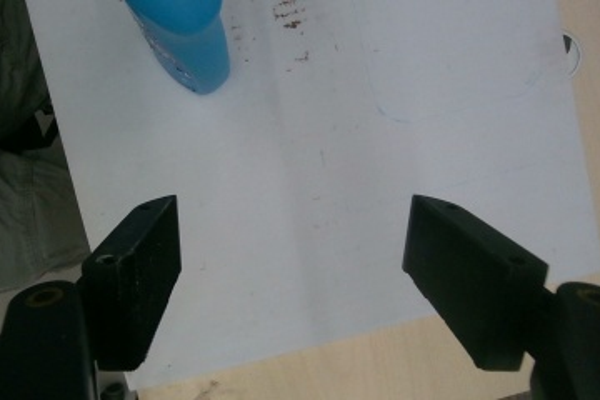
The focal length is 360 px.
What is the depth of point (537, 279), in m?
0.068
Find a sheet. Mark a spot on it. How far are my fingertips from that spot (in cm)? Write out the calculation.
Where the fingertips would meet: pixel (287, 227), depth ≈ 11.2 cm
Sheet: pixel (409, 125), depth ≈ 35.3 cm
Forward = object depth - fingertip depth = 35.3 - 11.2 = 24.1 cm
Right of the fingertips ≈ 13.9 cm
Down from the fingertips ≈ -8.2 cm
Total distance = √(forward² + right² + down²) = √(24.1² + 13.9² + (-8.2)²) = 29.0 cm
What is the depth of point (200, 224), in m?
0.348
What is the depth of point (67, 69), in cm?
33.6
